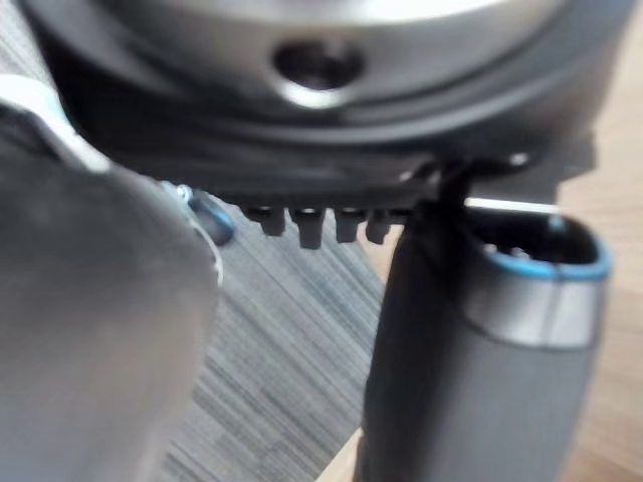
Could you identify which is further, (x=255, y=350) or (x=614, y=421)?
(x=255, y=350)

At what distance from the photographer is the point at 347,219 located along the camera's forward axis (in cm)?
10.8

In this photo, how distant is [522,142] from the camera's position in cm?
5.0

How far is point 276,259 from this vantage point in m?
0.614

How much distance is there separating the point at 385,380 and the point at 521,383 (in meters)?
0.028

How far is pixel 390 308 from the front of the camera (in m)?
0.067

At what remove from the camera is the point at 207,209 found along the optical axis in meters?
0.555

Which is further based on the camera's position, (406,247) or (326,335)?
(326,335)

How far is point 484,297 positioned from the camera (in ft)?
0.148

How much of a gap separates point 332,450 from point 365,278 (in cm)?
38.4

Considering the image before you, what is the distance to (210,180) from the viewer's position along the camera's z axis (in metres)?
0.060

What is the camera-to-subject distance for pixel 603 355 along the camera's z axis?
0.275 m

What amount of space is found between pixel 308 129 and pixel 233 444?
70.6 centimetres

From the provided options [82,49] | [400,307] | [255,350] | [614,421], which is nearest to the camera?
[82,49]

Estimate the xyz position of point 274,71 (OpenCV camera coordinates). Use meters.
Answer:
(-0.009, -0.028, 0.044)

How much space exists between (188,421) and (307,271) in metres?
0.364

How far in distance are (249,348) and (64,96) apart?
23.91 inches

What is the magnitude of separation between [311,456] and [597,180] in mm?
696

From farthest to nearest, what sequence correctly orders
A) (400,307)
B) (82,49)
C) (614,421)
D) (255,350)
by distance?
(255,350)
(614,421)
(400,307)
(82,49)

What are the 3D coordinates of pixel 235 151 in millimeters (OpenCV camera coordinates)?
(-17, -19, 51)

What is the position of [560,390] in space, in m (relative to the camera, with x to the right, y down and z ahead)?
(0.033, 0.019, 0.045)

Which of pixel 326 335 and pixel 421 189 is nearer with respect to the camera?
pixel 421 189

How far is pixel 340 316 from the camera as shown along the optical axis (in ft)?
2.164
